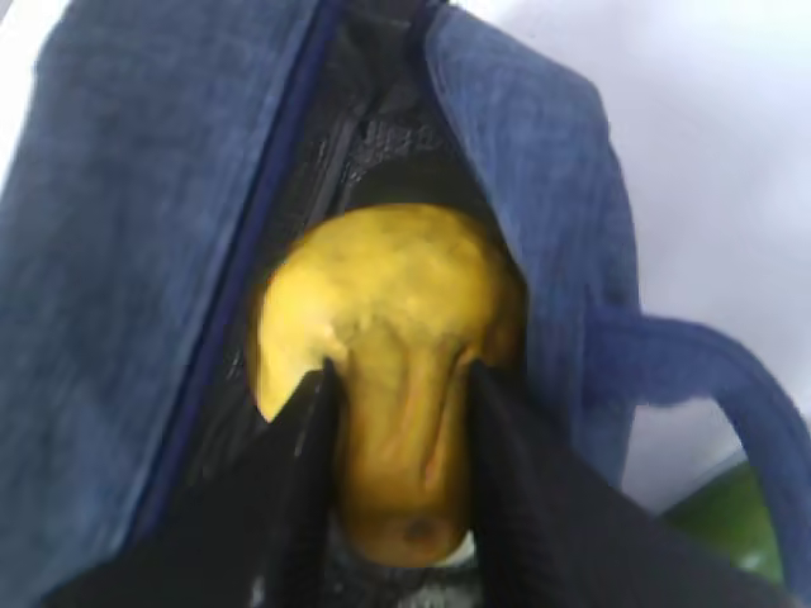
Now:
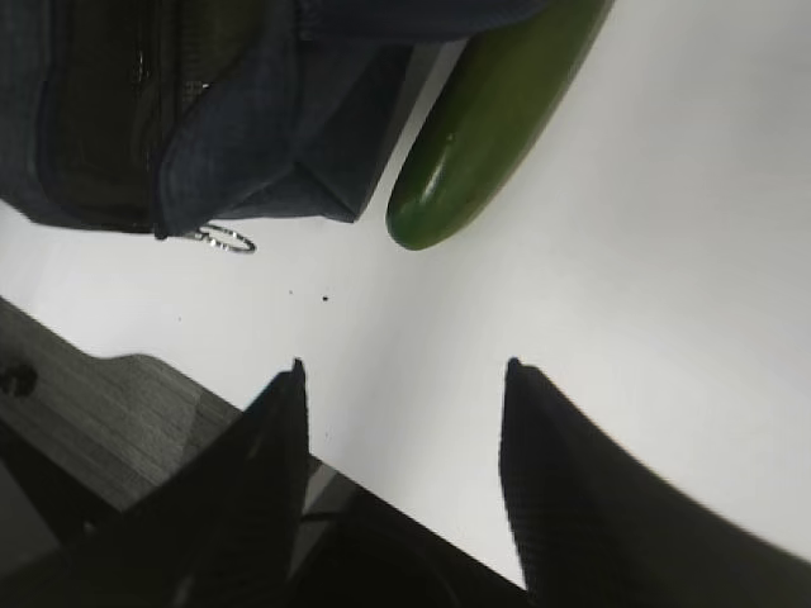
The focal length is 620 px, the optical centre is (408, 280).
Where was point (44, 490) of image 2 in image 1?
out of view
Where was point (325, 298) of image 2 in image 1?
out of view
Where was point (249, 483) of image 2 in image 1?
on the gripper
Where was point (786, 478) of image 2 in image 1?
out of view
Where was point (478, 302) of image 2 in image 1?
out of view
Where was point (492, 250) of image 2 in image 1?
out of view
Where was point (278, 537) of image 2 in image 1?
on the gripper
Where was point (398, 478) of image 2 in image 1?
out of view
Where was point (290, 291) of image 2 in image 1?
out of view
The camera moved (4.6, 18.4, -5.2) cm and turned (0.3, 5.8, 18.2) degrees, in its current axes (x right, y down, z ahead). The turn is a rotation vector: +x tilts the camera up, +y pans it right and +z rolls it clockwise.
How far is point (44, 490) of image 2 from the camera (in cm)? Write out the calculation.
In image 1: out of view, so can't triangulate
Depth ≈ 44.8 cm
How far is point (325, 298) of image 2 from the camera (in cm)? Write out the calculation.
In image 1: out of view, so can't triangulate
Depth ≈ 35.2 cm
